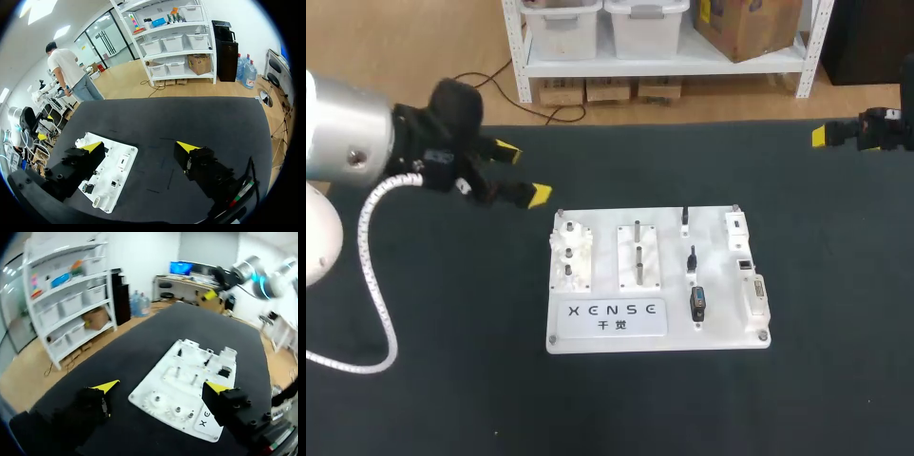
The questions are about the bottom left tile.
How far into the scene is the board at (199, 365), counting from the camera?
The board at (199, 365) sits about 13.3in away.

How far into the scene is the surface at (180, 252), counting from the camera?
The surface at (180, 252) sits about 97.7in away.

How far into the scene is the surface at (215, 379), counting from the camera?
The surface at (215, 379) sits about 11.4in away.

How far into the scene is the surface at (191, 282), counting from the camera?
The surface at (191, 282) sits about 82.6in away.

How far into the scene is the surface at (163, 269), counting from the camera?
The surface at (163, 269) sits about 100.1in away.

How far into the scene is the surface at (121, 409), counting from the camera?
The surface at (121, 409) sits about 9.6in away.

